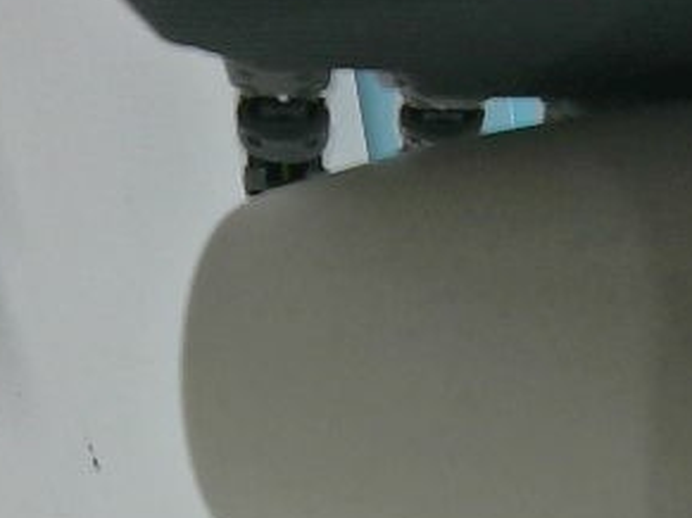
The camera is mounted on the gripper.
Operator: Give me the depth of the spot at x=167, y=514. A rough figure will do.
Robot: 0.42 meters
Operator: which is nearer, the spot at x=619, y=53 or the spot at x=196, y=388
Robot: The spot at x=619, y=53
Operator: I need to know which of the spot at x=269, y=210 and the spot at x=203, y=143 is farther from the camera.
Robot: The spot at x=203, y=143
